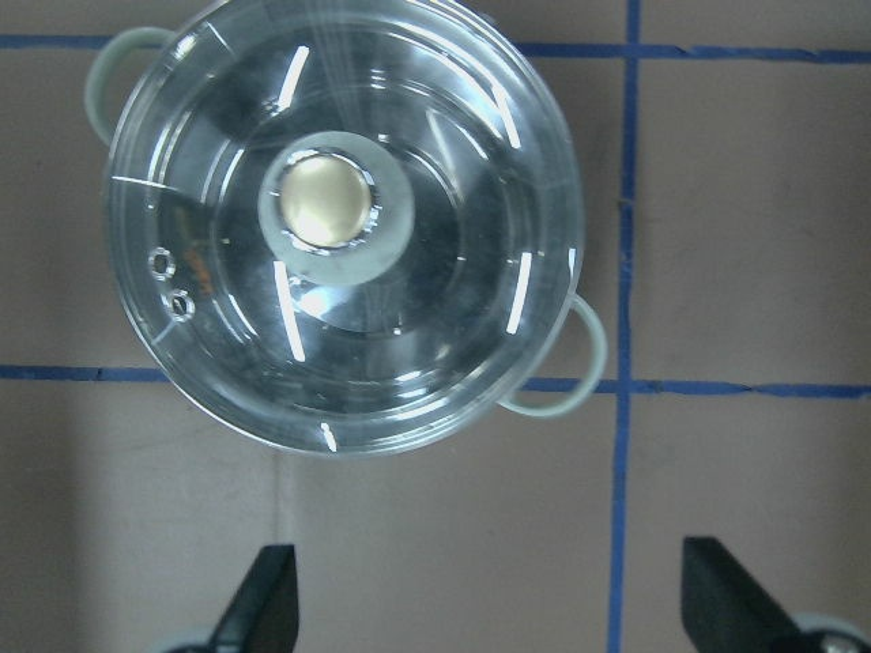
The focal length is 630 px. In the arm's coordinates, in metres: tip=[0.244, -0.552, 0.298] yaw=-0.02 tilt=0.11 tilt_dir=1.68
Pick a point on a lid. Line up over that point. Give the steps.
Lid: pixel (343, 193)
Spot straight below the gripper: (463, 413)
Offset right in the image ≈ -0.051 m
Offset up in the image ≈ 0.116 m
Image right, in the arm's axes = (cos(yaw), sin(yaw)) = (cos(-0.02), sin(-0.02)) = (1.000, -0.020)
Image up, in the arm's axes = (-sin(yaw), cos(yaw)) = (0.020, 1.000)
Move = offset right · image right + offset up · image up = -0.051 · (1.000, -0.020) + 0.116 · (0.020, 1.000) = (-0.049, 0.117) m
Goal = tip + move = (0.244, -0.552) + (-0.049, 0.117) = (0.195, -0.435) m
Length of the move = √((-0.049)² + 0.117²) = 0.127 m
Lined up to begin with (within 0.02 m)? 0.127 ≥ 0.02, so no
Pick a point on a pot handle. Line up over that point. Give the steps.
Pot handle: pixel (140, 37)
Spot straight below the gripper: (463, 413)
Offset right in the image ≈ -0.199 m
Offset up in the image ≈ 0.245 m
Image right, in the arm's axes = (cos(yaw), sin(yaw)) = (cos(-0.02), sin(-0.02)) = (1.000, -0.020)
Image up, in the arm's axes = (-sin(yaw), cos(yaw)) = (0.020, 1.000)
Move = offset right · image right + offset up · image up = -0.199 · (1.000, -0.020) + 0.245 · (0.020, 1.000) = (-0.194, 0.249) m
Goal = tip + move = (0.244, -0.552) + (-0.194, 0.249) = (0.050, -0.303) m
Length of the move = √((-0.194)² + 0.249²) = 0.316 m
Lined up to begin with (within 0.02 m)? 0.316 ≥ 0.02, so no
